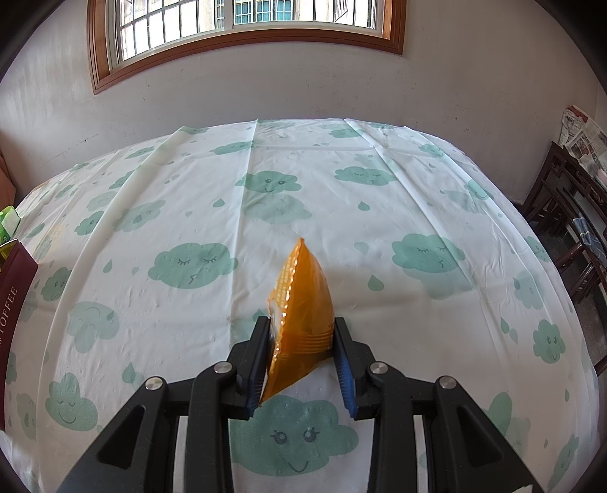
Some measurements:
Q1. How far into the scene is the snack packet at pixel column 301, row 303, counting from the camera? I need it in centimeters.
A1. 8.3 cm

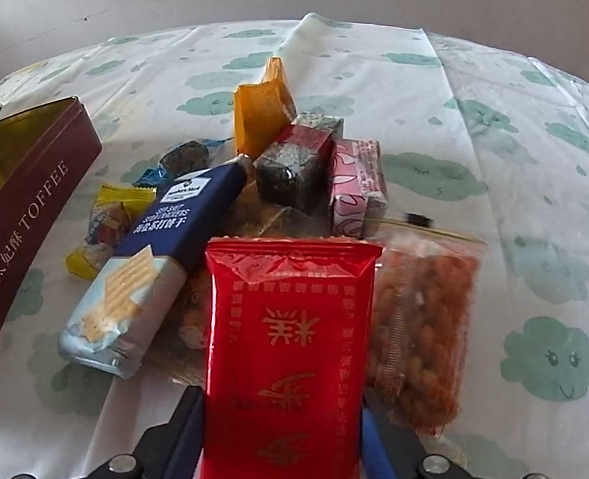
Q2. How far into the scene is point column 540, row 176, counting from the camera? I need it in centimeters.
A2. 21.9 cm

